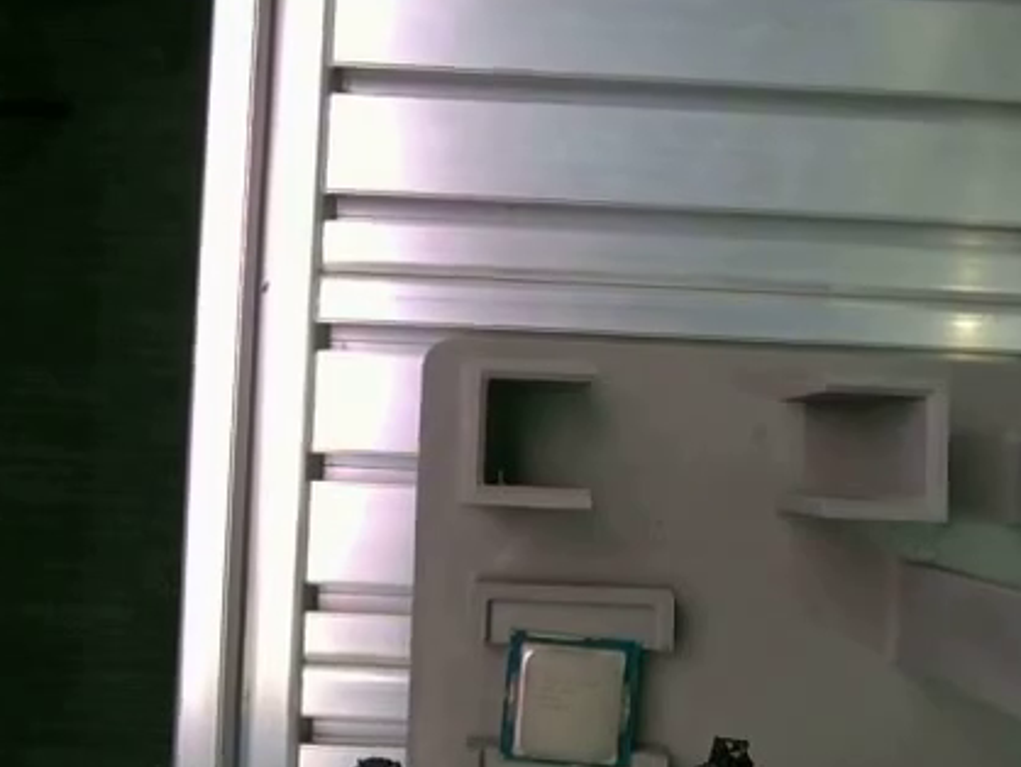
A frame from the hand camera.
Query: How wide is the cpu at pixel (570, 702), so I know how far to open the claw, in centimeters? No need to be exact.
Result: 4
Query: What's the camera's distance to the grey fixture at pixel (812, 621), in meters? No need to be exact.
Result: 0.29
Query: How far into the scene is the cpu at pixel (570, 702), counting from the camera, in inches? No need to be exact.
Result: 11
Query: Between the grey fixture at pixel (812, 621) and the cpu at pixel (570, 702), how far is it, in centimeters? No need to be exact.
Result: 8
